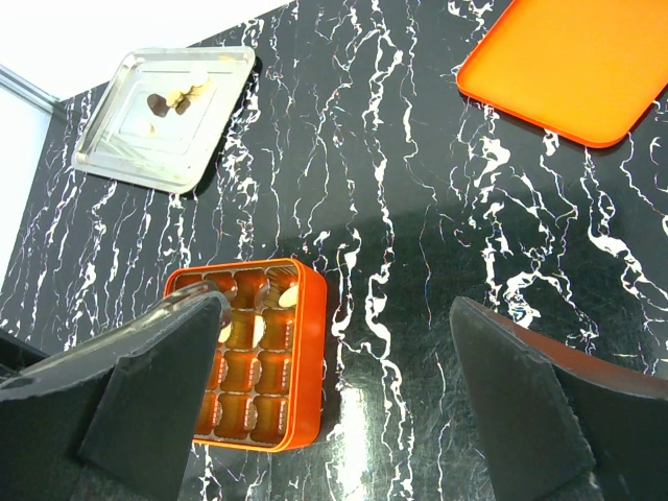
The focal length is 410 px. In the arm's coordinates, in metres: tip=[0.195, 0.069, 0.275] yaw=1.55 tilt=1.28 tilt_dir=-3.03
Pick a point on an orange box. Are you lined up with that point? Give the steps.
Orange box: pixel (263, 397)
Spot straight below the gripper: (458, 372)
Error right in the image ~ -0.191 m
Error up in the image ~ -0.017 m
Image right, in the arm's axes = (cos(yaw), sin(yaw)) = (cos(1.55), sin(1.55)) = (0.021, 1.000)
Image up, in the arm's axes = (-sin(yaw), cos(yaw)) = (-1.000, 0.021)
Move = error right * image right + error up * image up = -0.191 * (0.021, 1.000) + (-0.017) * (-1.000, 0.021) = (0.013, -0.191) m
Target = tip + move = (0.195, 0.069) + (0.013, -0.191) = (0.208, -0.122) m
Length of the move = sqrt(0.013**2 + (-0.191)**2) = 0.191 m
Lined up (within 0.02 m)? 0.191 >= 0.02, so no
